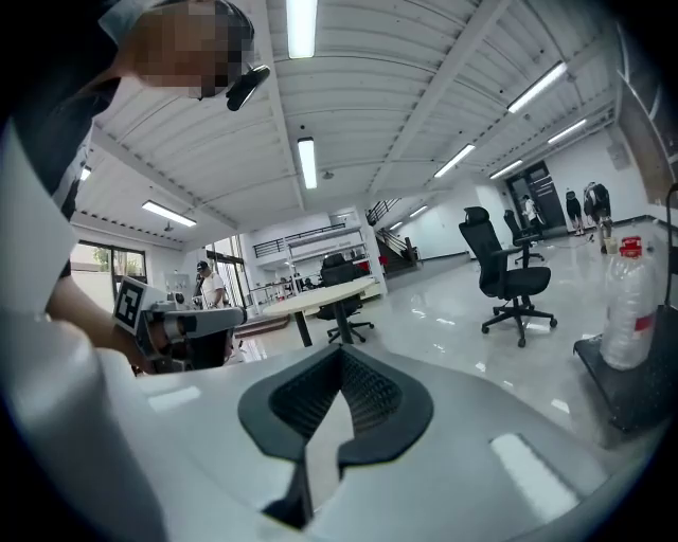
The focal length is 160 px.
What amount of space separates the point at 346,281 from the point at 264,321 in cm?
262.7

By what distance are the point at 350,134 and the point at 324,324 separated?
328.0 cm

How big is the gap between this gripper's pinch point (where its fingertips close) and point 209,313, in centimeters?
16.5

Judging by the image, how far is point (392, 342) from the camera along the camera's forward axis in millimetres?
1576

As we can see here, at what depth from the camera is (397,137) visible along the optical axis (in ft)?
7.390

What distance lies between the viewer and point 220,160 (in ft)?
5.629

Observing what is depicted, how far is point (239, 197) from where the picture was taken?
109.70 inches

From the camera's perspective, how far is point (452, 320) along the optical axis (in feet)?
5.168

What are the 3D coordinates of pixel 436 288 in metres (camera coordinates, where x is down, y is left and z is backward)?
(0.464, -1.953, -3.072)

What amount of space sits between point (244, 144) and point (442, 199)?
5.382 metres

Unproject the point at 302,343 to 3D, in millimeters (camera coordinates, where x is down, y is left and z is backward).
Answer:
(1152, 622, -2206)

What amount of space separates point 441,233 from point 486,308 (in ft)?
12.871

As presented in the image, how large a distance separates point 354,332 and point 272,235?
460.7 cm

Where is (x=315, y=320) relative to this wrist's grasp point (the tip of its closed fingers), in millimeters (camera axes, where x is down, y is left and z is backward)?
(1122, 625, -3244)

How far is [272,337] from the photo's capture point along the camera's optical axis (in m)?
2.796

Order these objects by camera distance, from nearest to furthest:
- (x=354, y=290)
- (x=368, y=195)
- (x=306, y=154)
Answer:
1. (x=354, y=290)
2. (x=306, y=154)
3. (x=368, y=195)

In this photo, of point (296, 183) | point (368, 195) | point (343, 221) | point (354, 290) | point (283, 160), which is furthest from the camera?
point (343, 221)

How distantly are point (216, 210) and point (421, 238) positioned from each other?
6.037 meters

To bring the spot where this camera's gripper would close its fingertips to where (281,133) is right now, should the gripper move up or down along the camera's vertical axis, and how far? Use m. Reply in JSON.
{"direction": "up", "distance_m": 1.711}

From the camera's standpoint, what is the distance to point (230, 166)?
1922 mm

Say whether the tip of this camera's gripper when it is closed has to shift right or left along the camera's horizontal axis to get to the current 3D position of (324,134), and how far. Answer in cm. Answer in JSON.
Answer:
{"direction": "left", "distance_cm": 27.9}

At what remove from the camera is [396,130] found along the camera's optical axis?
2.099 metres

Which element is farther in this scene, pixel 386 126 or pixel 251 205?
pixel 251 205

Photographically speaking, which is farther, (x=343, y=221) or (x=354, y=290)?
(x=343, y=221)

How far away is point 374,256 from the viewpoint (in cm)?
400.0

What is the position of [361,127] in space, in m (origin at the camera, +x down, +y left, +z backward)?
(-2.086, -0.264, -1.941)

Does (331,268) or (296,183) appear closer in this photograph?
(331,268)
